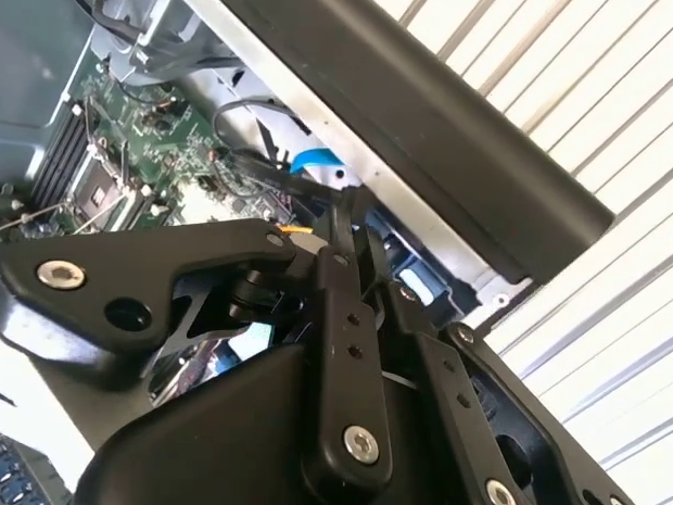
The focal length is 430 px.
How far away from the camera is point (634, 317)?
283 mm

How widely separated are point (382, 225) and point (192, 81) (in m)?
0.293

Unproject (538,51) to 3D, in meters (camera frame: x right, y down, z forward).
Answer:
(0.135, -0.134, 0.283)

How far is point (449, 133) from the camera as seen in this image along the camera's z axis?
144 mm

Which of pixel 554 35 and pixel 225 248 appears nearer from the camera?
pixel 225 248

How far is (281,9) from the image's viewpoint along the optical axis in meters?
0.162

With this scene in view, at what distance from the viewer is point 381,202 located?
0.163 metres

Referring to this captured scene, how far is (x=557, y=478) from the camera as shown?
0.271ft

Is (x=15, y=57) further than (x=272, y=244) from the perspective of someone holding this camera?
Yes

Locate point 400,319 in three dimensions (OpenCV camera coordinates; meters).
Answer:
(0.016, 0.017, 0.111)

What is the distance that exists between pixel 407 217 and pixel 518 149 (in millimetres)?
43

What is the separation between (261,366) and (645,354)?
303mm

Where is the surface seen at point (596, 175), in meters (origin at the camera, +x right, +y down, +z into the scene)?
(0.170, -0.050, 0.280)

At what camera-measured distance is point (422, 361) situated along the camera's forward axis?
92mm

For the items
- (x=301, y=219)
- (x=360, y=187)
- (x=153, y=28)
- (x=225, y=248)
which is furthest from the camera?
(x=301, y=219)

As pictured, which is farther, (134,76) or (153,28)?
(134,76)

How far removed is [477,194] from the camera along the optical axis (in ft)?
0.467

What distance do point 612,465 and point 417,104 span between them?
0.301 metres

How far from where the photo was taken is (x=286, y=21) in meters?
0.162

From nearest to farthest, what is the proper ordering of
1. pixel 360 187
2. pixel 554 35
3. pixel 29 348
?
1. pixel 29 348
2. pixel 360 187
3. pixel 554 35

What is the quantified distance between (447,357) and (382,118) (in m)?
0.090

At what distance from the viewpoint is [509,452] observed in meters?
0.097

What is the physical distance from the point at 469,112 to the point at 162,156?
32.4 cm
